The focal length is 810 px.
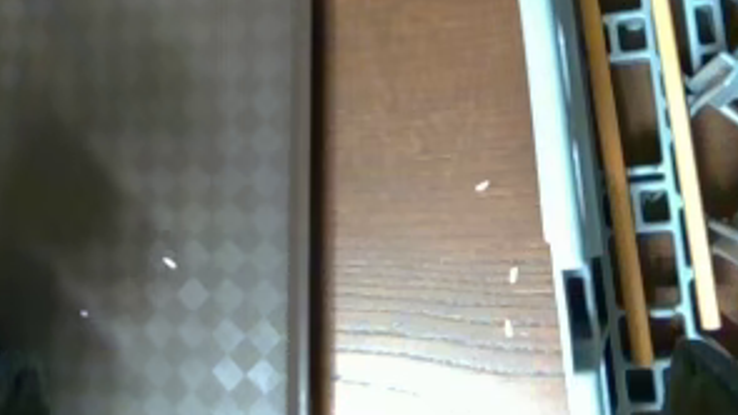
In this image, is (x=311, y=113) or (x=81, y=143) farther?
(x=81, y=143)

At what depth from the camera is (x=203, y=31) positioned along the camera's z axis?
37.9cm

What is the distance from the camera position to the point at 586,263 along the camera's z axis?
0.251 meters

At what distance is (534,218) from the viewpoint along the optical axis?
342 millimetres

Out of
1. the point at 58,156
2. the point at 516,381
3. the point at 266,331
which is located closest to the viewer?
the point at 516,381

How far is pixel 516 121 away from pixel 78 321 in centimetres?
23.0

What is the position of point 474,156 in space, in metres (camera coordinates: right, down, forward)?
(0.045, -0.022, 0.348)

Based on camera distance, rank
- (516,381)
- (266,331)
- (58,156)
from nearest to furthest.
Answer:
(516,381) → (266,331) → (58,156)

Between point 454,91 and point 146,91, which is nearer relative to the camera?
point 454,91

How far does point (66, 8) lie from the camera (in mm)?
399

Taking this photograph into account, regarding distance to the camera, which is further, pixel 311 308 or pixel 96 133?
pixel 96 133

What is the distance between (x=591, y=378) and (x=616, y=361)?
7.7cm

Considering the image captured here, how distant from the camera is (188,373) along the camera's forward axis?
38.6 centimetres

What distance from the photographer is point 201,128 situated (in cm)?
38.0

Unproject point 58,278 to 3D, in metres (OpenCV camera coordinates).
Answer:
(-0.152, 0.034, 0.403)

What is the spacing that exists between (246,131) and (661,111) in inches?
7.11

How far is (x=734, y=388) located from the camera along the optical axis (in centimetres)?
7.9

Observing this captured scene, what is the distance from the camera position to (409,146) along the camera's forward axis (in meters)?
0.355

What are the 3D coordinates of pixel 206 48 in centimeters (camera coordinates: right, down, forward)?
(-7.7, -7.5, 37.9)

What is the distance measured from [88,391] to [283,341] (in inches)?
4.12

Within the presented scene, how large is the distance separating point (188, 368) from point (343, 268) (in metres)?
0.089

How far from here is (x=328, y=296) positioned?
14.48 inches

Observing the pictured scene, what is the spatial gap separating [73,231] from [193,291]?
7.1 cm
